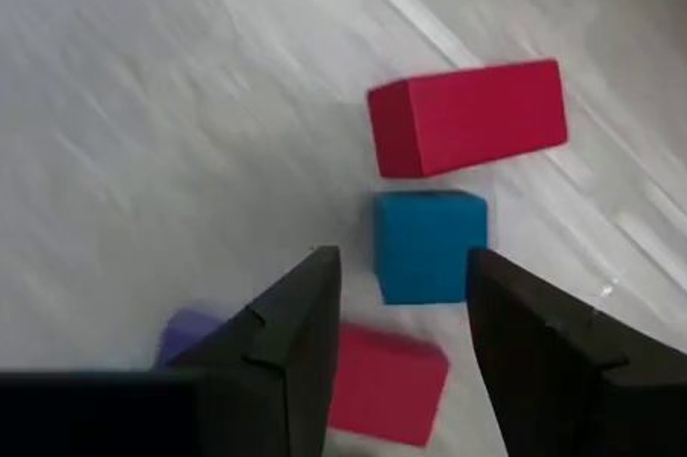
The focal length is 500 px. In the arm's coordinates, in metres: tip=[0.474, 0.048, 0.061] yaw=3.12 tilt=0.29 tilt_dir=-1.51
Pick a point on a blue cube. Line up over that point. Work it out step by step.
Blue cube: pixel (430, 247)
Where the gripper would land: (401, 240)
Gap right in the image ≈ 0.008 m
Gap up in the image ≈ -0.003 m
Image right, in the arm's axes = (cos(yaw), sin(yaw)) = (cos(3.12), sin(3.12)) = (-1.000, 0.022)
Image up, in the arm's axes = (-sin(yaw), cos(yaw)) = (-0.022, -1.000)
Move = gap right · image right + gap up · image up = 0.008 · (-1.000, 0.022) + (-0.003) · (-0.022, -1.000) = (-0.008, 0.003) m
New position = tip + move = (0.474, 0.048) + (-0.008, 0.003) = (0.466, 0.051) m
Length of the move = √((-0.008)² + 0.003²) = 0.009 m
Lined up before the move (within 0.02 m)? 0.009 < 0.02, so yes
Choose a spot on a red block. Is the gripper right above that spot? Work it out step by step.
Red block: pixel (466, 115)
Where the gripper would land: (401, 240)
Gap right in the image ≈ 0.019 m
Gap up in the image ≈ 0.035 m
Image right, in the arm's axes = (cos(yaw), sin(yaw)) = (cos(3.12), sin(3.12)) = (-1.000, 0.022)
Image up, in the arm's axes = (-sin(yaw), cos(yaw)) = (-0.022, -1.000)
Move = gap right · image right + gap up · image up = 0.019 · (-1.000, 0.022) + 0.035 · (-0.022, -1.000) = (-0.020, -0.035) m
New position = tip + move = (0.474, 0.048) + (-0.020, -0.035) = (0.454, 0.013) m
Length of the move = √((-0.020)² + (-0.035)²) = 0.040 m
Lined up (within 0.02 m)? 0.040 ≥ 0.02, so no
